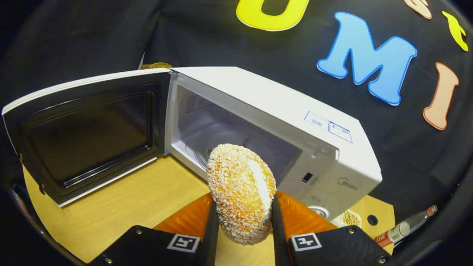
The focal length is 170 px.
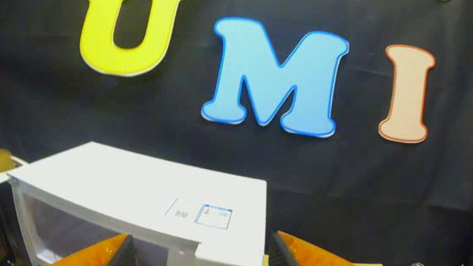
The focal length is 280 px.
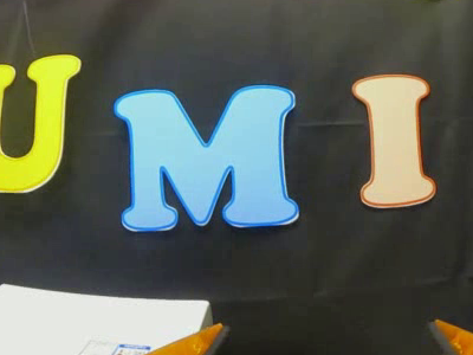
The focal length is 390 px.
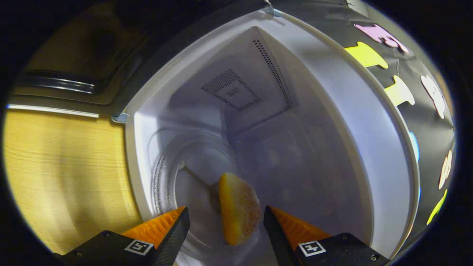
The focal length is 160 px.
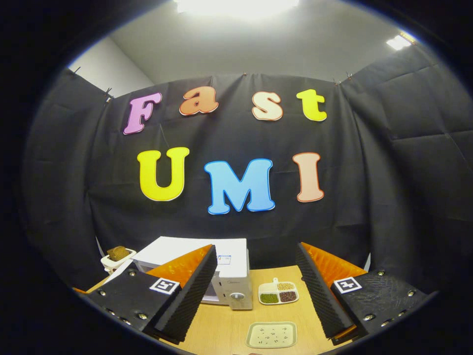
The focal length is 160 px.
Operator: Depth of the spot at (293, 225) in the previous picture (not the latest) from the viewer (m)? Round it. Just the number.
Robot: 0.09
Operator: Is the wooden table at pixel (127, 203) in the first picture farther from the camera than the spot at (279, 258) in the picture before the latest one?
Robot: yep
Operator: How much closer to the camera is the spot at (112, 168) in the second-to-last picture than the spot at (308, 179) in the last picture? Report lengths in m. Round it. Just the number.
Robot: 0.64
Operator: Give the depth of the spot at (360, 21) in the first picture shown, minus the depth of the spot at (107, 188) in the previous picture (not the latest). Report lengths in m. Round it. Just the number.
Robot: 0.22
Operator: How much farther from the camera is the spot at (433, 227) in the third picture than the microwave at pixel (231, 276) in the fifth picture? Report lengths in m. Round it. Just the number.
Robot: 0.33
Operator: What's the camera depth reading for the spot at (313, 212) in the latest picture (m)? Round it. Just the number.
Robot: 0.76
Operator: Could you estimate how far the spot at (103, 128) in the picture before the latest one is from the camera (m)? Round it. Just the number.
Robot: 0.13
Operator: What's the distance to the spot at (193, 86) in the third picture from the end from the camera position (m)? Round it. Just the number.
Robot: 0.71
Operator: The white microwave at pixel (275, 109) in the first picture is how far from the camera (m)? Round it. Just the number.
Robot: 0.24
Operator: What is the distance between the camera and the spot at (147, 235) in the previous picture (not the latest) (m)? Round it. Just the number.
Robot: 0.07
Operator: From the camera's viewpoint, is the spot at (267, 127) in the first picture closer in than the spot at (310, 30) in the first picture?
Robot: yep
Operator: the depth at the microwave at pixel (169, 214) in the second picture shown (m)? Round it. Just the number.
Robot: 0.35
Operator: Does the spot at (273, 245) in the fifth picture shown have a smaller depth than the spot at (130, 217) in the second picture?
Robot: nope
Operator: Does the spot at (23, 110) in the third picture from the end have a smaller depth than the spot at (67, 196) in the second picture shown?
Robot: nope
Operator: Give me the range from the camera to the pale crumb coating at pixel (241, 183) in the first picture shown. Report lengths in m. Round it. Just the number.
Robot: 0.13
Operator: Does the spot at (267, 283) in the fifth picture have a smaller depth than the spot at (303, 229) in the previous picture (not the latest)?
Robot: nope
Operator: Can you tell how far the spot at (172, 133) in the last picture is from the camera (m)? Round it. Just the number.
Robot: 0.79
